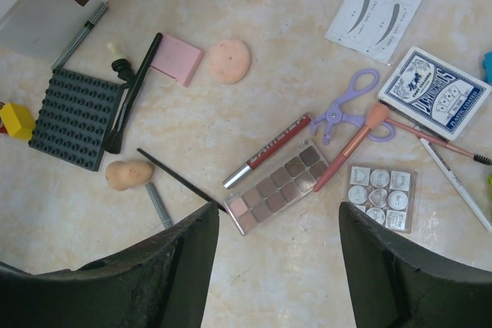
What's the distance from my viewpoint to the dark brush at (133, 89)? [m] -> Estimated at 0.396 m.
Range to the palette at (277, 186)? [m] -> Close to 0.346 m.
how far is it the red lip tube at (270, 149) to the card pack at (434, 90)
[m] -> About 0.185 m apart.
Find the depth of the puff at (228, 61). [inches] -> Its depth is about 14.5 in.
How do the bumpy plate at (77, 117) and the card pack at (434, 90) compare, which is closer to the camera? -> The card pack is closer to the camera.
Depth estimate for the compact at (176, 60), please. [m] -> 0.390 m, roughly.
